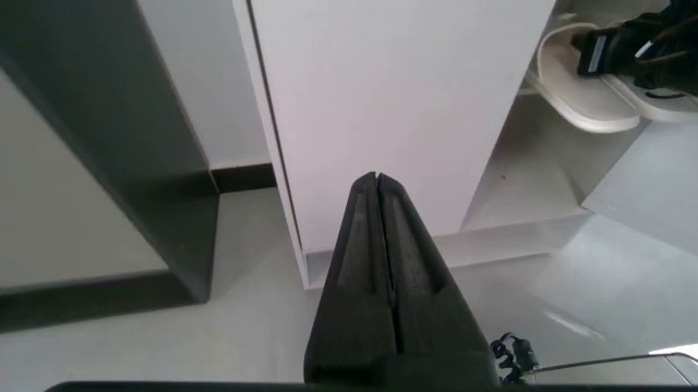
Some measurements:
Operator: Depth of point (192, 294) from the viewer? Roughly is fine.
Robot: 20 inches.
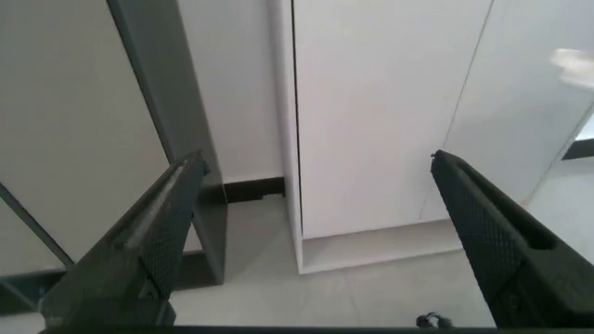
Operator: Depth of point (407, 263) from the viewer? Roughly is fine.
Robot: 25 inches.
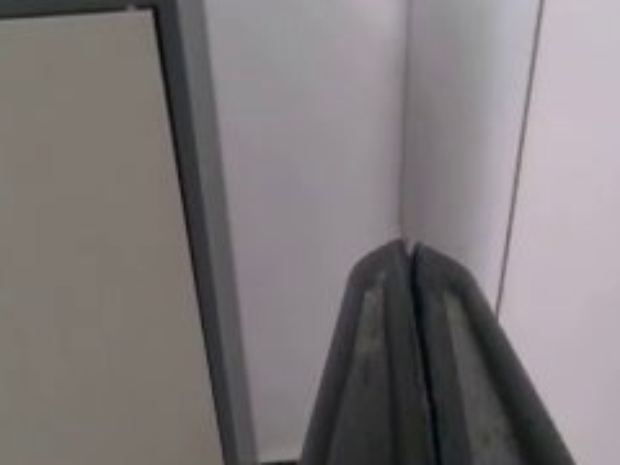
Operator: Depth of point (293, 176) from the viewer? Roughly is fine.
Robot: 28 inches.
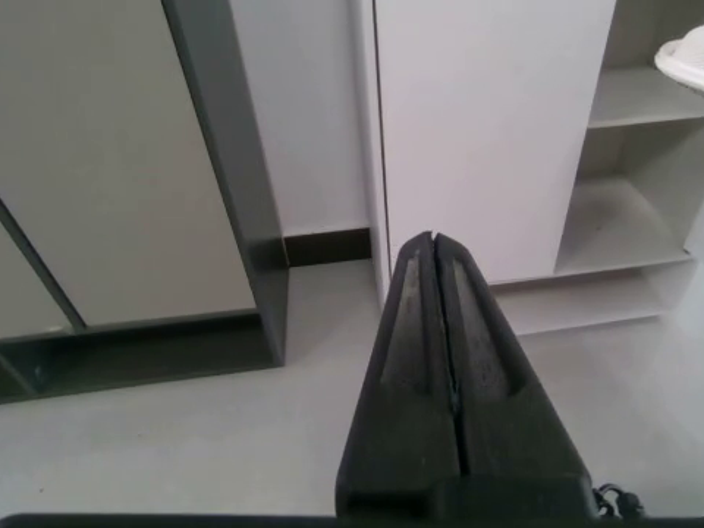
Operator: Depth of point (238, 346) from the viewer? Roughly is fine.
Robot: 27 inches.
